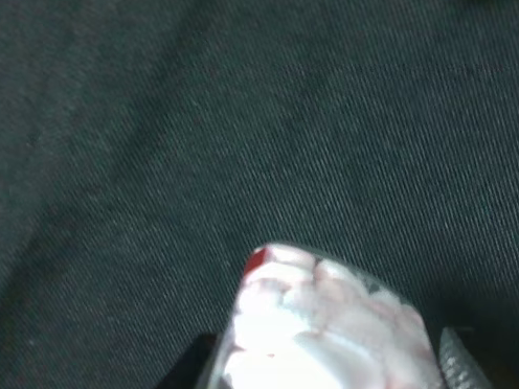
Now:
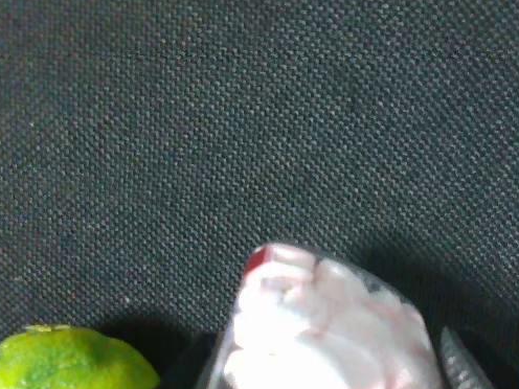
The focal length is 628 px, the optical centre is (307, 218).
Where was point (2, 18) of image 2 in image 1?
[363, 192]
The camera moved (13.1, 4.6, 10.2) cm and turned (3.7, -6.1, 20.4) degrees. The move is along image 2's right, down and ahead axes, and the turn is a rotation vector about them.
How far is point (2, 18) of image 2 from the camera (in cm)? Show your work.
Same point in image 1: (363, 192)
Lens distortion: small
With the camera's turn undone = (363, 192) rotated by (-3.7, 6.1, -20.4) degrees = (424, 202)
Disparity in x = 424 - 2 = 422 px
Pixels from centre = 424 - 307 = 117 px
Depth = (focal length × move right - pixels from centre × move ahead) / disparity = (628 × 13.1 - 117 × 10.2) / 422 = (8226.8 - 1193.4) / 422 = 7033.4 / 422 = 16.7 cm
